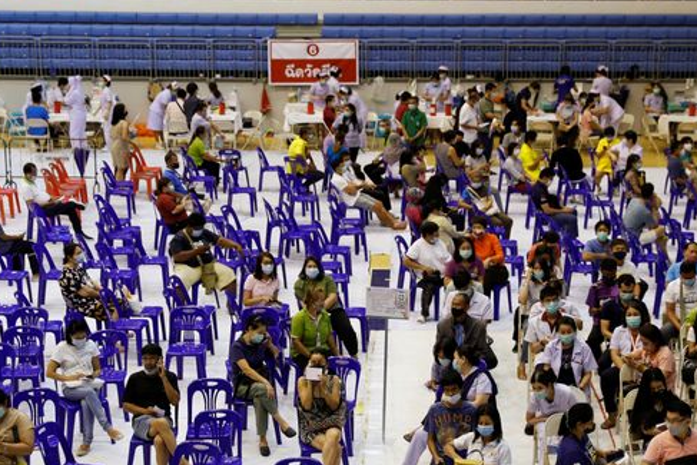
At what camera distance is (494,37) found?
31.1 m

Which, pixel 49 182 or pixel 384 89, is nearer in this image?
pixel 49 182

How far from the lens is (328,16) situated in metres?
31.9

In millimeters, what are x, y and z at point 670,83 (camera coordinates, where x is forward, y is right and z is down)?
(30813, 6897, -3189)

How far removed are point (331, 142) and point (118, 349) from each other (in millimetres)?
8633

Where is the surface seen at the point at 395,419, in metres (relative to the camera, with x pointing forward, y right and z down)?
(14.04, 0.46, 1.82)

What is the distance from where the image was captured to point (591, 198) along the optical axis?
21.2 m

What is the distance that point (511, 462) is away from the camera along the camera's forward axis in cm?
1198

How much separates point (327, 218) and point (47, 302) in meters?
5.69

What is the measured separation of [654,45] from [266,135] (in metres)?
8.47

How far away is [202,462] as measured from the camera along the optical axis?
37.8 feet

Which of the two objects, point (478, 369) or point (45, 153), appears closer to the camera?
point (478, 369)

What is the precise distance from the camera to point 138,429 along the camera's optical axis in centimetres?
1229

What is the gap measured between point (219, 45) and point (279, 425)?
18.6m

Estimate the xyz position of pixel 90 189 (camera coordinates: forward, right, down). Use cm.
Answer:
(2458, -435, -72)

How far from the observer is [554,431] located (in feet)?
39.8

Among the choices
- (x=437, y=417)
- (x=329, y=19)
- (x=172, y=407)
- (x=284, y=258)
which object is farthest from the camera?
(x=329, y=19)

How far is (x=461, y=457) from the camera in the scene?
36.9 feet

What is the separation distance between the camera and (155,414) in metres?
12.4

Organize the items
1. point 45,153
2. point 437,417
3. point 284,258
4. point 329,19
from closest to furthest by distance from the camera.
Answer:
1. point 437,417
2. point 284,258
3. point 45,153
4. point 329,19

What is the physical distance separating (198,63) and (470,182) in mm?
11489

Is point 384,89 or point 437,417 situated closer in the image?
point 437,417

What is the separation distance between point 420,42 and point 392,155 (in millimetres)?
8383
